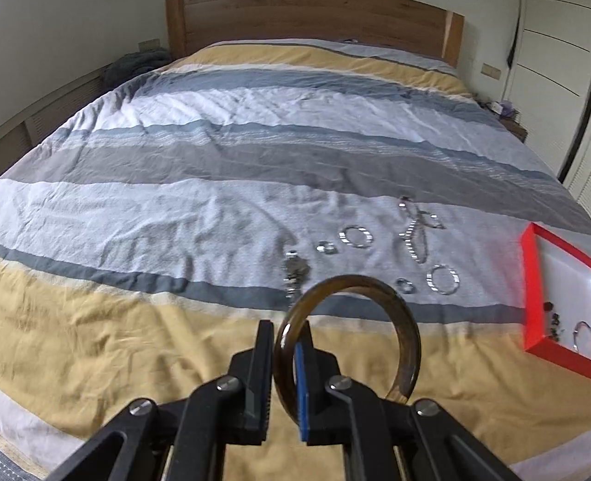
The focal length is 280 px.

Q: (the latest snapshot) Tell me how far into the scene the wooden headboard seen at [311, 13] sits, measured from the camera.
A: 50.2 in
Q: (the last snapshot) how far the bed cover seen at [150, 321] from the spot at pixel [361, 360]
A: 8.0 in
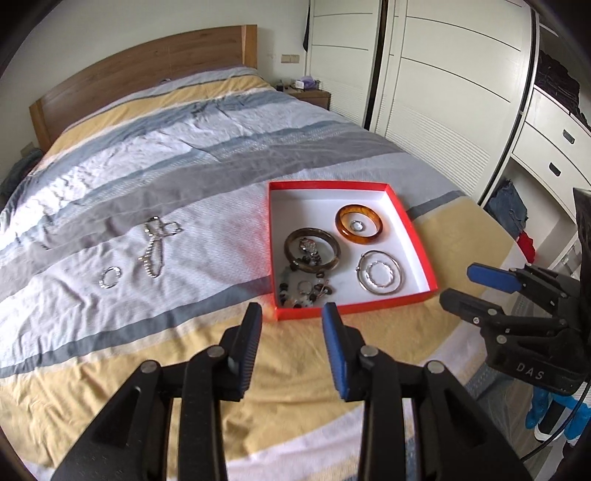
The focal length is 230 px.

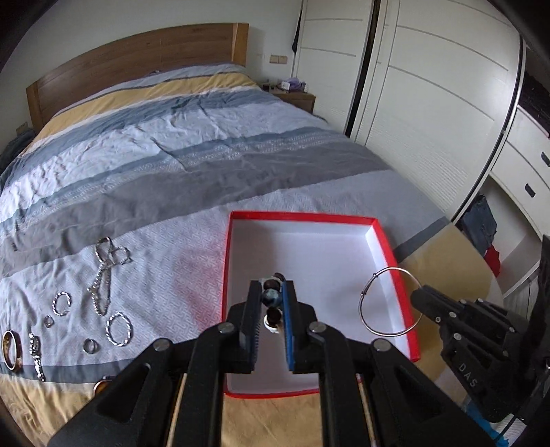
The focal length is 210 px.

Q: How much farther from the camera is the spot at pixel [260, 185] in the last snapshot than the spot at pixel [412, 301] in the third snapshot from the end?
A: 3.0 in
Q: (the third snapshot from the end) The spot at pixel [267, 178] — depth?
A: 16.5 in
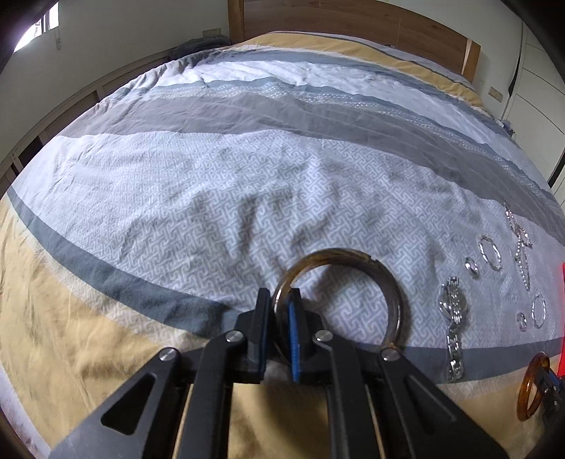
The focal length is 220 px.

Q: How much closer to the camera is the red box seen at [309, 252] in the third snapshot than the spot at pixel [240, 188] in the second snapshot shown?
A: 4.5 in
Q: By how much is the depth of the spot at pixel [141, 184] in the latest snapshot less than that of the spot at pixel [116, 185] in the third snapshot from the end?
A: 9.9 in
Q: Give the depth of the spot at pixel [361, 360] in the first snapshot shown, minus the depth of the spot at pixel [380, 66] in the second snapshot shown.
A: -30.7 in
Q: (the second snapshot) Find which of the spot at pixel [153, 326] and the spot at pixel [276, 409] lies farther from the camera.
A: The spot at pixel [153, 326]
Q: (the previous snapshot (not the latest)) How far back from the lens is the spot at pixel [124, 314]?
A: 7.5 in
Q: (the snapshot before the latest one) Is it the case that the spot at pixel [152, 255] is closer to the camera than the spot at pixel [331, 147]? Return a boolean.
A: True
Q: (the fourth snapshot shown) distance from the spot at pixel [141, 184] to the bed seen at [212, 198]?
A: 3.3 in
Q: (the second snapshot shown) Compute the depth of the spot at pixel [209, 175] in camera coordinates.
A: 16.7 in
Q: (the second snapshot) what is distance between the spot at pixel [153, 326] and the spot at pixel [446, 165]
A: 53.1 in
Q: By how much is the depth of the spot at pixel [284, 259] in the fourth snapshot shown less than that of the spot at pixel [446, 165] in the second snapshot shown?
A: 32.6 in
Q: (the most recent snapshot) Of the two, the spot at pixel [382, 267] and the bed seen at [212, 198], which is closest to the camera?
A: The spot at pixel [382, 267]
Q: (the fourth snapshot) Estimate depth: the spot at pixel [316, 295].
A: 4.6 in
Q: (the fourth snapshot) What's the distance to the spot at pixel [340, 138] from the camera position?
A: 8.3 in
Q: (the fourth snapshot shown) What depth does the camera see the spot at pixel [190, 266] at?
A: 4.9 in
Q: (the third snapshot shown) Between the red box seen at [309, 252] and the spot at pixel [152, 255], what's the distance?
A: 8.3 in
